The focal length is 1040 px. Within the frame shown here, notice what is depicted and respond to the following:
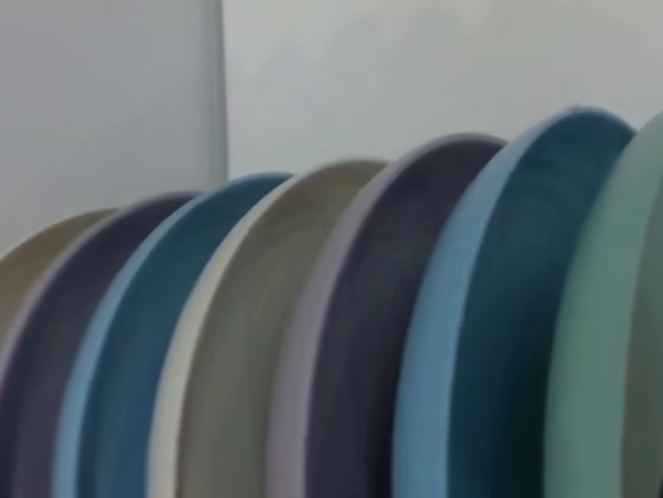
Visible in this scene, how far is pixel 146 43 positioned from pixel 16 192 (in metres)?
0.112

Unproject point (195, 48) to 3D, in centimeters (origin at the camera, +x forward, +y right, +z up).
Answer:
(54.9, -7.0, 10.3)

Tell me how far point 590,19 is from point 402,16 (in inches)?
3.61

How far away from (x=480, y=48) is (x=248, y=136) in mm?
133

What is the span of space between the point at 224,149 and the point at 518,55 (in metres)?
0.167

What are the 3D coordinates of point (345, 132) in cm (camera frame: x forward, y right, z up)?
(50.3, 0.7, 5.6)

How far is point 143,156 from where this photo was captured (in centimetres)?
53.5

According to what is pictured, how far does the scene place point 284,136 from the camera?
52.3 centimetres

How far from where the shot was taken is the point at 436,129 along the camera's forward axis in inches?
18.64

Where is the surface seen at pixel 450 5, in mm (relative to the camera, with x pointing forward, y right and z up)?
(475, 54, 109)

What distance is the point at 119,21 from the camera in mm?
535

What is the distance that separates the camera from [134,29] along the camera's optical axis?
540 mm

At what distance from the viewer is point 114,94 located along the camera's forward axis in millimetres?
527

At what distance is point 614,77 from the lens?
1.404ft

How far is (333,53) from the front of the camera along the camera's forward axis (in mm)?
509

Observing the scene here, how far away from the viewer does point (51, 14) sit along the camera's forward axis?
19.91 inches

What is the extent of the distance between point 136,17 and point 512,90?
0.668ft
